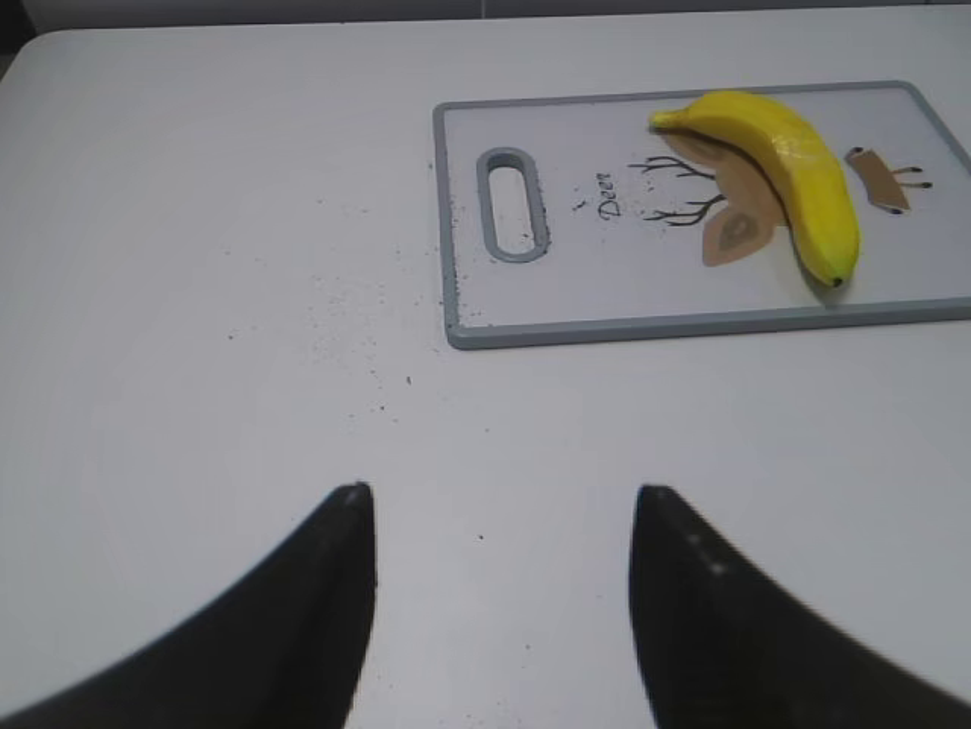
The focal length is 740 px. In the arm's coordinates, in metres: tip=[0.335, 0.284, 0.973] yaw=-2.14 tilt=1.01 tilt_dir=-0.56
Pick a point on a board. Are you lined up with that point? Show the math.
Board: at (668, 319)
Going straight down, the gripper lands: below the image
Offset right in the image ≈ 0.095 m
Offset up in the image ≈ 0.221 m
Image right, in the arm's axes = (cos(yaw), sin(yaw)) = (cos(-2.14), sin(-2.14)) = (-0.539, -0.842)
Image up, in the arm's axes = (-sin(yaw), cos(yaw)) = (0.842, -0.539)
Move = offset right * image right + offset up * image up = 0.095 * (-0.539, -0.842) + 0.221 * (0.842, -0.539) = (0.135, -0.199) m
New position = tip + move = (0.335, 0.284) + (0.135, -0.199) = (0.470, 0.085) m
Distance to move = sqrt(0.135^2 + (-0.199)^2) = 0.240 m
Lined up (within 0.02 m)? 0.240 >= 0.02, so no
